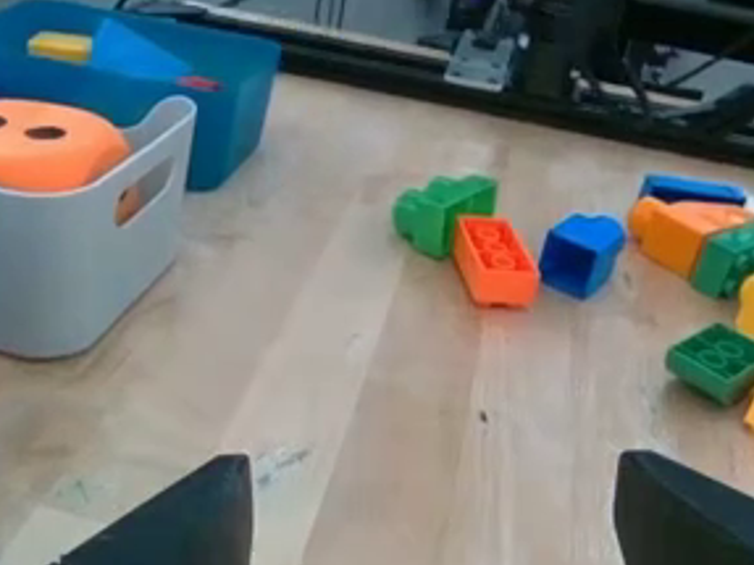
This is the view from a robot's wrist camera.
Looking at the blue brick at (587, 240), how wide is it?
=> 0.042 m.
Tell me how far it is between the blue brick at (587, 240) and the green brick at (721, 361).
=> 0.103 m.
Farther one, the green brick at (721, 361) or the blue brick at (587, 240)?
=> The blue brick.
